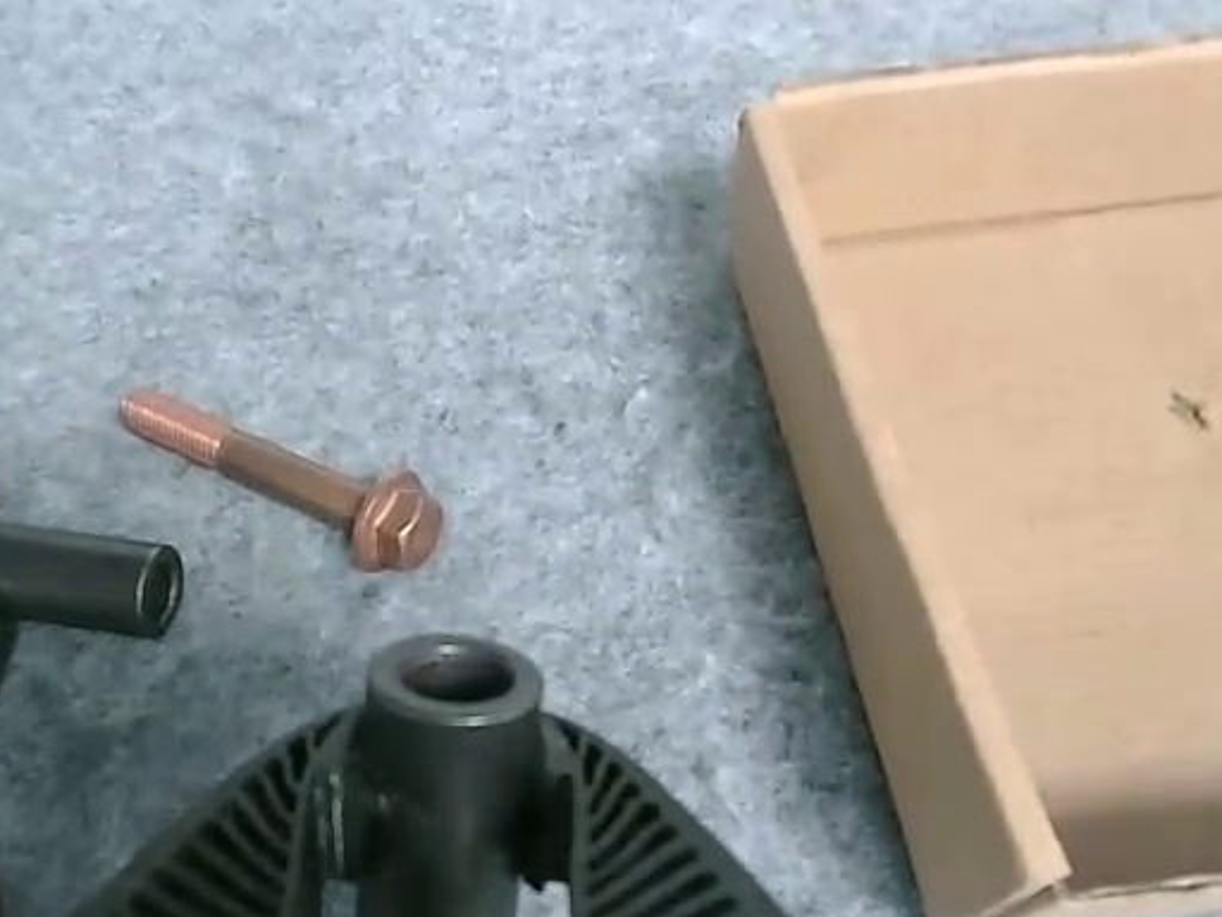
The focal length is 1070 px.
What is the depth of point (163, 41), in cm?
29.1
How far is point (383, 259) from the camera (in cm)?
24.8
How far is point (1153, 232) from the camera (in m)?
0.239
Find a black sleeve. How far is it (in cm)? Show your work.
Position in the image: (442, 848)
Edge pixels: (327, 803), (545, 822)
Size in the image = sqrt((545 - 327)^2 + (822 - 803)^2) = 219 px
True size: about 2.5 cm
Depth = focal length * true size / size in the image = 1070 * 2.5 / 219 = 12.2 cm
